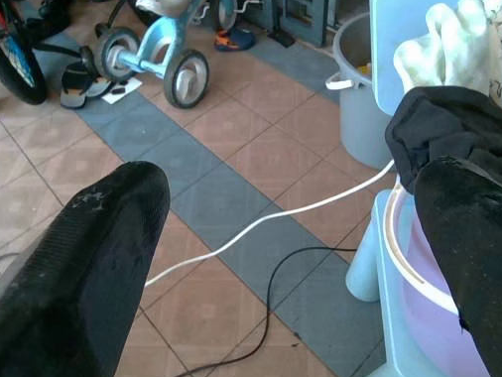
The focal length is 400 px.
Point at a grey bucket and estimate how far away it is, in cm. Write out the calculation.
Pixel: (362, 138)
Edge pixels: (342, 26), (371, 166)
Span in the image = sqrt((371 - 342)^2 + (166 - 26)^2) = 143 px
True span ≈ 35.4 cm
Depth = focal length * true span / span in the image = 400 * 35.4 / 143 = 99.0 cm
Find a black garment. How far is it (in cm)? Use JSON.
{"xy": [463, 166], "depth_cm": 9.3}
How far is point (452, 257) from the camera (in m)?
0.085
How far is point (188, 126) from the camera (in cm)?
116.3
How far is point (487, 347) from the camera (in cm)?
7.4
